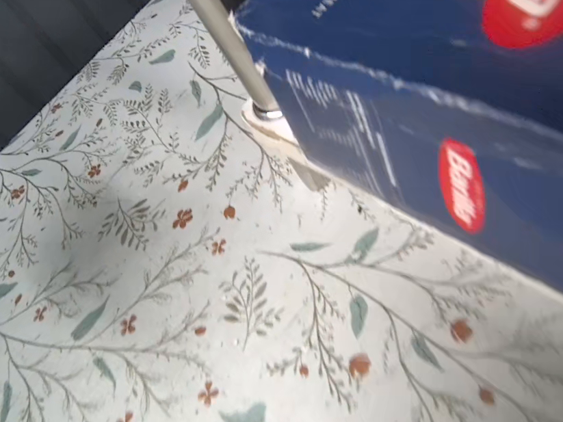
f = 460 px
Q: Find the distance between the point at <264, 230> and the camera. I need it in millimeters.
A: ~305mm
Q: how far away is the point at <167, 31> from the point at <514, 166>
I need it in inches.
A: ~18.2in
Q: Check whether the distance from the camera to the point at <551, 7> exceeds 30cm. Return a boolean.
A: False
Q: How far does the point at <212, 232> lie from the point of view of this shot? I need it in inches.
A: ~12.7in
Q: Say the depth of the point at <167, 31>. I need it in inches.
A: ~20.2in
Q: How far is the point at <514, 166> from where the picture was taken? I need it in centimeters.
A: ~11.7cm
